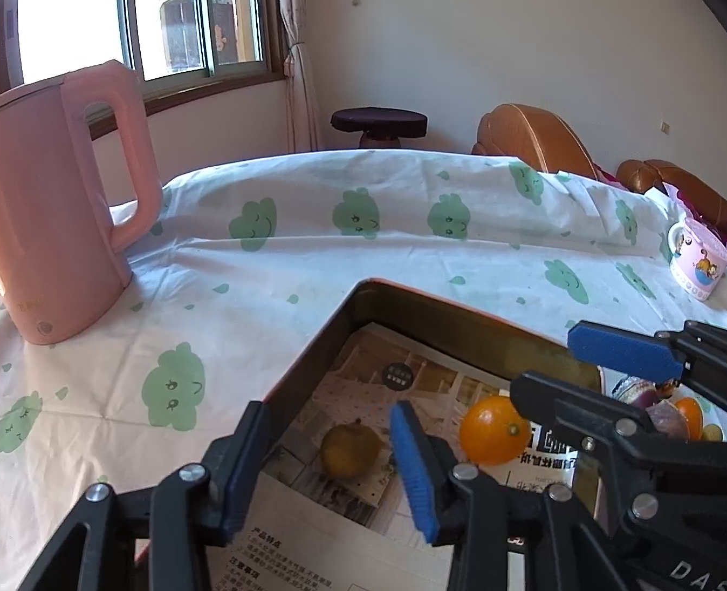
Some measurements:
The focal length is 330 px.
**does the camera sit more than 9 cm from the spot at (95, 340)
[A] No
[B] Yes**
B

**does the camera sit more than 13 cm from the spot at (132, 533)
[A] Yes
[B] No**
B

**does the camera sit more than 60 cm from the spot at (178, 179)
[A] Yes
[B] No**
B

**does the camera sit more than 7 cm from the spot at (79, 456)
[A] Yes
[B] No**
A

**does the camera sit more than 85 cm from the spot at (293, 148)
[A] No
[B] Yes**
B

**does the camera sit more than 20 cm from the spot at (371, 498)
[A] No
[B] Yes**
A

